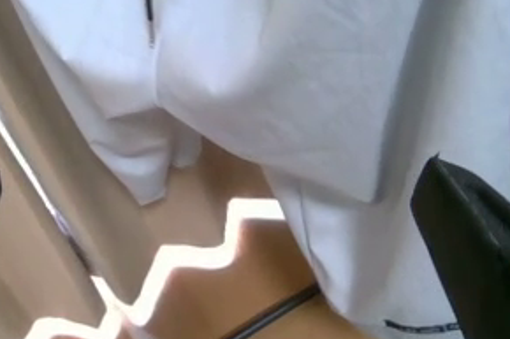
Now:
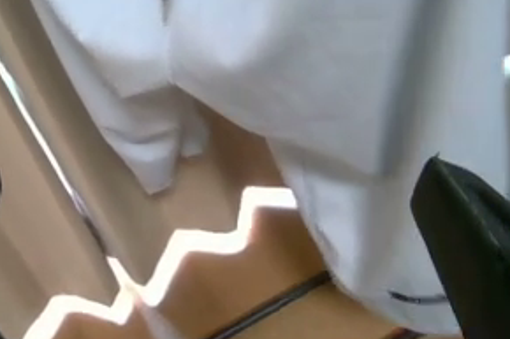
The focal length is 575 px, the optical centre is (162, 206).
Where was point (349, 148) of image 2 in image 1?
[344, 173]
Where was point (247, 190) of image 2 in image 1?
[233, 202]
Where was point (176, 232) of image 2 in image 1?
[162, 248]
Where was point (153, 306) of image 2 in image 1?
[141, 326]
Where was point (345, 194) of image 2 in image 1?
[339, 218]
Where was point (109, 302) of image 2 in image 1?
[96, 324]
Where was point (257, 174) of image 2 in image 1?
[244, 186]
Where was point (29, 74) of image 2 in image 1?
[6, 94]
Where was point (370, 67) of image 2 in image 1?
[367, 93]
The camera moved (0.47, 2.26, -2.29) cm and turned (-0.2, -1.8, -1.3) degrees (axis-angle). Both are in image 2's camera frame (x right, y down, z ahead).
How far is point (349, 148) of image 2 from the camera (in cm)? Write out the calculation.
Match in image 1: (344, 173)
Lens distortion: small
Without the rotation = (344, 173) rotated by (0.2, 1.8, 1.3) degrees = (365, 175)
Parallax in y = 175 - 148 = 27 px
Pixels from centre = 175 - 206 = -31 px
Depth = (focal length * move down - pixels from centre * move ahead) / parallax = (575 * 2.26 - (-31) * (-2.29)) / 27 = (1299.5 - 70.99) / 27 = 1228.51 / 27 = 45.5 cm
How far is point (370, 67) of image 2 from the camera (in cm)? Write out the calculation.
Match in image 1: (367, 93)
Lens distortion: small
Without the rotation = (367, 93) rotated by (0.2, 1.8, 1.3) degrees = (390, 95)
Parallax in y = 95 - 67 = 28 px
Pixels from centre = 95 - 206 = -111 px
Depth = (focal length * move down - pixels from centre * move ahead) / parallax = (575 * 2.26 - (-111) * (-2.29)) / 28 = (1299.5 - 254.19) / 28 = 1045.31 / 28 = 37.3 cm
